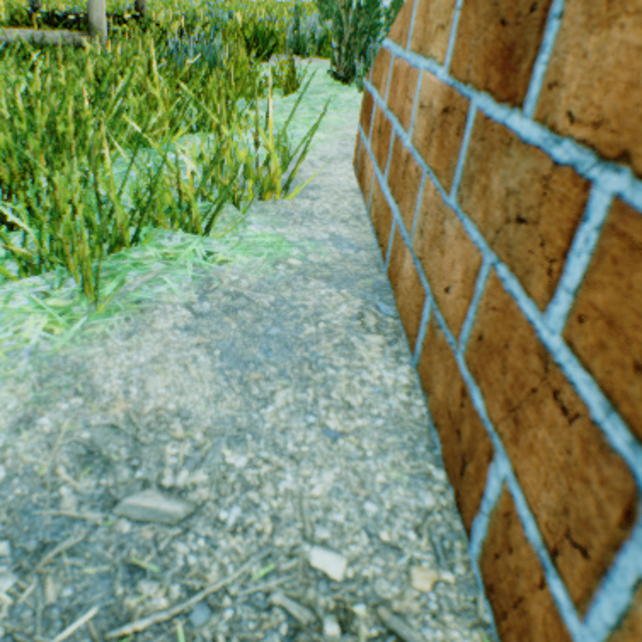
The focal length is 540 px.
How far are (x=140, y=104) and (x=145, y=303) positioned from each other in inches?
35.6

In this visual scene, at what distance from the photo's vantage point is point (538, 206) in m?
0.43

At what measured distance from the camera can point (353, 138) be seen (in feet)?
6.07

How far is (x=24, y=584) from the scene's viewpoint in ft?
1.51

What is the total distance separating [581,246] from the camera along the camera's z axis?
1.23ft

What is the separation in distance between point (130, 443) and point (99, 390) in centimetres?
10

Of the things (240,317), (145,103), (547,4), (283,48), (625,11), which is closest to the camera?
(625,11)

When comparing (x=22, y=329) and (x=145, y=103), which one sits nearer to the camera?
(x=22, y=329)

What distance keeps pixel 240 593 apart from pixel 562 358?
32 cm

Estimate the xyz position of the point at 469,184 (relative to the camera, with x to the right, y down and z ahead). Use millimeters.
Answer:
(150, -146, 583)

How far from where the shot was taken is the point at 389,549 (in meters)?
0.55

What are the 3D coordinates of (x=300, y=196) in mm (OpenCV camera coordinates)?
(-55, -311, 1317)

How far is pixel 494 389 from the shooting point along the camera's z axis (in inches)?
19.7

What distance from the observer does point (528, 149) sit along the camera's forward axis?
45 cm

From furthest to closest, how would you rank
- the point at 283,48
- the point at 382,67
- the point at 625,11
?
the point at 283,48
the point at 382,67
the point at 625,11

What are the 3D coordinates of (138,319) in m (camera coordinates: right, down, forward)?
(-0.28, 0.00, 0.80)

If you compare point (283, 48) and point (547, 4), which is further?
point (283, 48)

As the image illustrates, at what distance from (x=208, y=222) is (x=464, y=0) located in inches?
25.0

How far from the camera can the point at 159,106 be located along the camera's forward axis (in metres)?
1.54

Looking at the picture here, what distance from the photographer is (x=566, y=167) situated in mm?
395

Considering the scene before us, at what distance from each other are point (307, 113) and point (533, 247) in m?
1.90

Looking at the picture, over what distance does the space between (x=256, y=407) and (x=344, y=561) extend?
0.21 meters

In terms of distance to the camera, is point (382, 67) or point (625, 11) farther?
point (382, 67)
